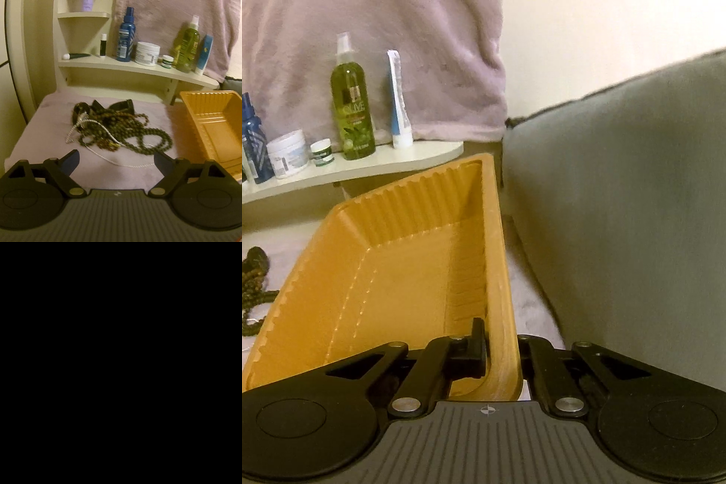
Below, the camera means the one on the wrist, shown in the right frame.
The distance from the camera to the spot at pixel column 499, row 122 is 37 cm.
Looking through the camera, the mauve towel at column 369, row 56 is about 28 cm away.
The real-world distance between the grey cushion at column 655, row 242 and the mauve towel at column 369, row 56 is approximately 38 cm.
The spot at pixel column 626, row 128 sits 17 cm from the camera.
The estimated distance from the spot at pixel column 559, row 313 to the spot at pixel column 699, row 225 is 14 cm.
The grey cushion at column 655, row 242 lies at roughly 15 cm from the camera.
